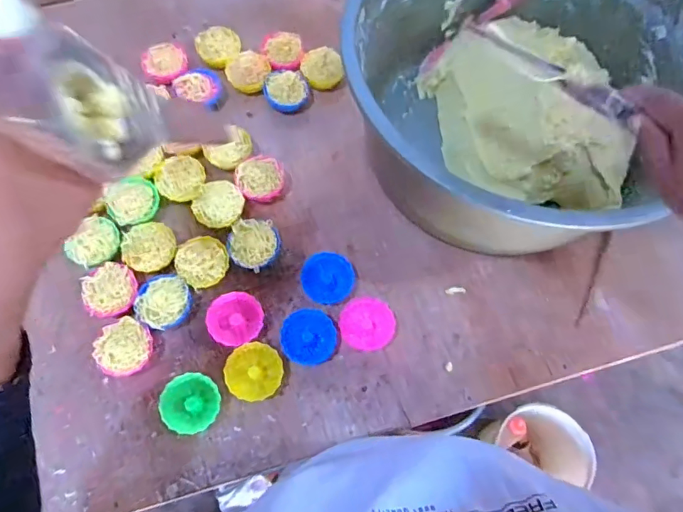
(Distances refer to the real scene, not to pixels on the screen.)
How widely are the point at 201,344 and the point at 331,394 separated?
15.9 cm

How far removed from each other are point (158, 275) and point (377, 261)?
0.850 feet

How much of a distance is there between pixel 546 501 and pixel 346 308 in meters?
0.30

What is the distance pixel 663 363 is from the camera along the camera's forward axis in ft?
4.06

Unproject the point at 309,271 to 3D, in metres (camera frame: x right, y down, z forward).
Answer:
(-0.039, 0.018, 0.550)

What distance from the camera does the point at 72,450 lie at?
465 mm

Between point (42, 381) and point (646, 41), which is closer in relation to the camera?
point (42, 381)

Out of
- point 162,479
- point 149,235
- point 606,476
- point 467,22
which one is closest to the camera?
point 162,479

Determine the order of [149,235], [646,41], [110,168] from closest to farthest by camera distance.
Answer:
[110,168] → [149,235] → [646,41]

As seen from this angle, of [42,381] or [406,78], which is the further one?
[406,78]

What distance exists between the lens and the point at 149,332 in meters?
0.50

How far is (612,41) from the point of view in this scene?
62.0cm

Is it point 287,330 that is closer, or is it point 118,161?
point 118,161

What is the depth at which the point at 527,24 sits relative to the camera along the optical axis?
2.142 ft

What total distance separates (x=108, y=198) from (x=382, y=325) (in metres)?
0.36

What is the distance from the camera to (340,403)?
0.50 metres

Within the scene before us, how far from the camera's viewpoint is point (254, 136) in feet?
2.08

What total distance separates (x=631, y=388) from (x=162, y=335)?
1.30m

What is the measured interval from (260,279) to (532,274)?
13.17 inches

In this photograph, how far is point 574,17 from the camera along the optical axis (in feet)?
2.09

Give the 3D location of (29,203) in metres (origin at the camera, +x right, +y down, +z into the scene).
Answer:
(-0.154, -0.026, 0.226)

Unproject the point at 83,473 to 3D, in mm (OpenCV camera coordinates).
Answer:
(-262, 221, 455)

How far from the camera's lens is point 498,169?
1.889 feet
